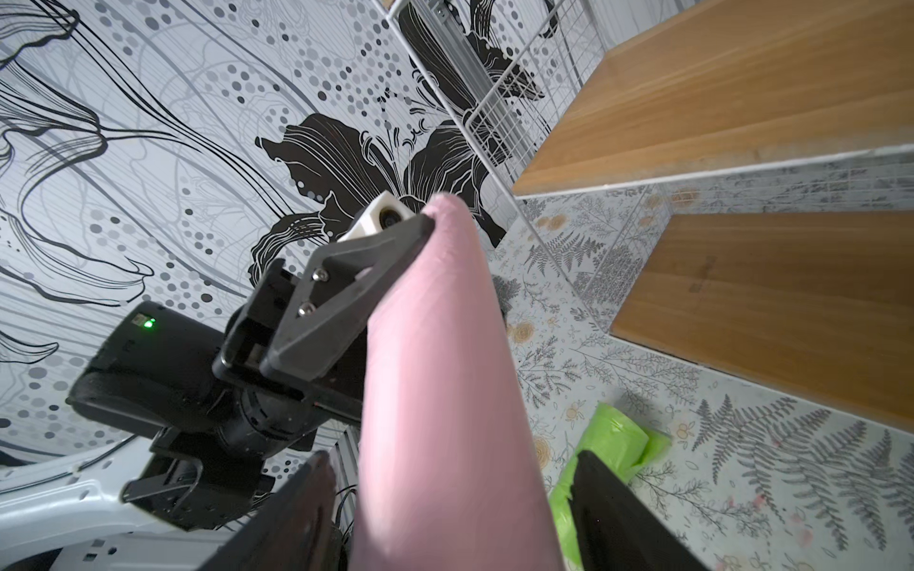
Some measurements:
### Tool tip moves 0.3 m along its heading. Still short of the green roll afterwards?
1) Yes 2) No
2) No

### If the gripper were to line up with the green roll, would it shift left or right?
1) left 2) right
2) right

